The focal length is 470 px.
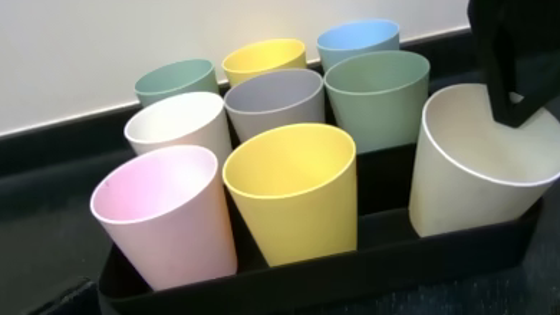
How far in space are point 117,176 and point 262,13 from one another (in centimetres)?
26.5

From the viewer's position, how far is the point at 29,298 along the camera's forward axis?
13.97 inches

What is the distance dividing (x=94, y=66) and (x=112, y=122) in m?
0.063

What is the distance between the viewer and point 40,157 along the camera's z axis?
21.30 inches

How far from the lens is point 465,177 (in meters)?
0.237

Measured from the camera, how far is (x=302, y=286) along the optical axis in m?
0.271

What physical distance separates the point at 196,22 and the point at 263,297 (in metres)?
0.321

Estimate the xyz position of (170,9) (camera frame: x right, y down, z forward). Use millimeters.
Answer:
(-112, -151, 485)

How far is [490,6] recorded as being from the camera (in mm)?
205

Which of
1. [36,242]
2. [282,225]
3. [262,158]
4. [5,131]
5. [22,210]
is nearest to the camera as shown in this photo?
[282,225]

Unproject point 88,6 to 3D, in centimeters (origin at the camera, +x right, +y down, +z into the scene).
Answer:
(-19.4, -15.3, 48.2)

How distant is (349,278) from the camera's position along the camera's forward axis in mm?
270

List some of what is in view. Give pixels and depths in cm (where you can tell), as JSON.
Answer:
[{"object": "pink cup", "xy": [165, 222], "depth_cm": 24.9}, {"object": "black tray", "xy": [322, 276], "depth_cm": 26.7}, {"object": "blue cup", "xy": [359, 39]}, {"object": "cream cup", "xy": [465, 177], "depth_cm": 23.7}, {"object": "yellow cup", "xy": [295, 192]}, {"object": "grey cup", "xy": [276, 101]}]

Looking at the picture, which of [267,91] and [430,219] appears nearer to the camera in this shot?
[430,219]

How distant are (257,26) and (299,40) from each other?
6.0 centimetres

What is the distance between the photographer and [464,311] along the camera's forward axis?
257mm

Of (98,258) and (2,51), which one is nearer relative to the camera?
(98,258)

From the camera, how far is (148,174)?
304mm
